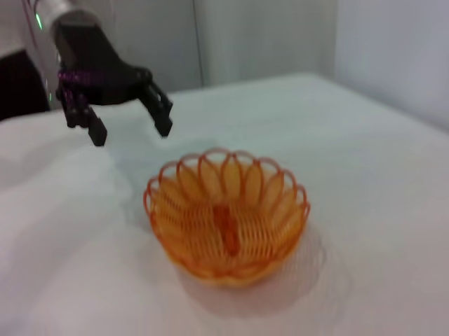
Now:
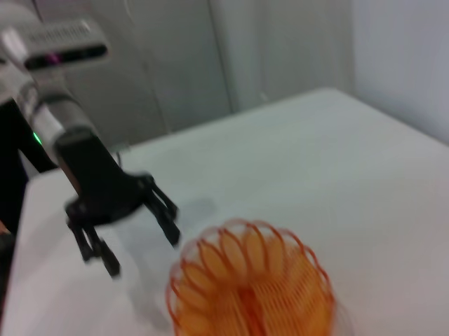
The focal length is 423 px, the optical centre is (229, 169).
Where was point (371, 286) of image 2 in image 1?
[341, 218]
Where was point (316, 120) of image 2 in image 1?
[295, 92]
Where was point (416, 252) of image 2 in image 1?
[385, 195]
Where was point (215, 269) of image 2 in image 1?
[191, 188]
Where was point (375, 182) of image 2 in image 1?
[349, 141]
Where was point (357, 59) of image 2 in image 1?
[338, 44]
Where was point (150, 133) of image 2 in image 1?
hidden
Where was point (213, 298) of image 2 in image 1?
[187, 213]
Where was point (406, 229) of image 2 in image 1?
[376, 177]
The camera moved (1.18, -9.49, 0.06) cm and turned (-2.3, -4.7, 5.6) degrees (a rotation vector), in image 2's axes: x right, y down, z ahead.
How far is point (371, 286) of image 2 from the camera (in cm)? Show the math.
Same point in image 1: (341, 218)
Lens distortion: small
With the camera's turn undone = (341, 218) rotated by (2.3, 4.7, -5.6) degrees = (382, 189)
Parallax in y = 189 − 286 = -97 px
Pixels from centre = 189 − 169 = 20 px
Depth = (focal length × move down − pixels from centre × move ahead) / parallax = (423 × (-9.49) − 20 × 0.06) / (-97) = (-4014.27 − 1.2) / (-97) = -4015.47 / (-97) = 41.4 cm
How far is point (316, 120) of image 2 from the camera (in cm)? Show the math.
Same point in image 1: (295, 92)
Lens distortion: small
With the camera's turn undone = (295, 92) rotated by (2.3, 4.7, -5.6) degrees = (323, 65)
Parallax in y = 65 − 120 = -55 px
Pixels from centre = 65 − 169 = -104 px
Depth = (focal length × move down − pixels from centre × move ahead) / parallax = (423 × (-9.49) − (-104) × 0.06) / (-55) = (-4014.27 − (-6.24)) / (-55) = -4008.03 / (-55) = 72.9 cm
